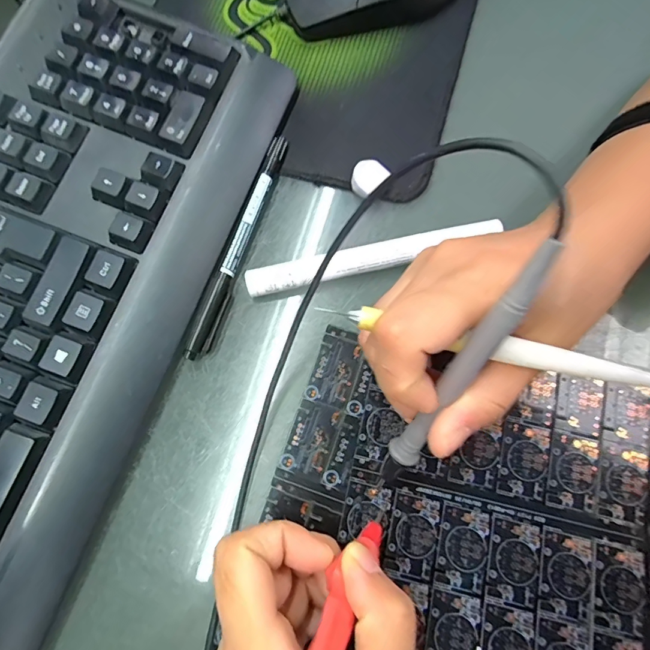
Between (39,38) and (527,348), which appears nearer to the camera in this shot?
(527,348)

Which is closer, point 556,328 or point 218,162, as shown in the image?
point 556,328

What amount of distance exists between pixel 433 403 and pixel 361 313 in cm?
4.4

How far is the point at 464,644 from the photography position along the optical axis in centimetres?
19.9

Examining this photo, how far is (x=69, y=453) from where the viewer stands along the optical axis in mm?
216

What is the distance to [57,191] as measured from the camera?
23.9cm

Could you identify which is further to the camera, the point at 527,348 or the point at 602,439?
the point at 602,439

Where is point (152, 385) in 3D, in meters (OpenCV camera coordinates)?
(-0.090, 0.031, 0.232)

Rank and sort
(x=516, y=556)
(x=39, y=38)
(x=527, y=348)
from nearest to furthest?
(x=527, y=348) < (x=516, y=556) < (x=39, y=38)

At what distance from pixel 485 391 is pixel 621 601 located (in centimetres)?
13.1

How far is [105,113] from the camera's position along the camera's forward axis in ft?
0.800

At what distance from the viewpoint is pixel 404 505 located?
0.221m

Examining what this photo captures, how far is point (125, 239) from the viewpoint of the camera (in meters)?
0.233

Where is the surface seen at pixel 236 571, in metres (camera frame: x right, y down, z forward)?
(-0.031, 0.087, 0.157)

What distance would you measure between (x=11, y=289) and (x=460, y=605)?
265 millimetres

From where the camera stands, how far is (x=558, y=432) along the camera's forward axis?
0.227 metres

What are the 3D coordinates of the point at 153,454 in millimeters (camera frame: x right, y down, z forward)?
(-91, 69, 236)

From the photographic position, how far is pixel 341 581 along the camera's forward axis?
166mm

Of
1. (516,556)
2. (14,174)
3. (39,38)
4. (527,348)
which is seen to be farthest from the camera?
(39,38)

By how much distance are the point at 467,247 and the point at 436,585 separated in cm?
15.6

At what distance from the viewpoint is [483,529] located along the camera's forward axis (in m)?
0.216

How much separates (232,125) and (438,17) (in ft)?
0.513

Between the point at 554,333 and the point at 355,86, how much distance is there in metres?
0.206
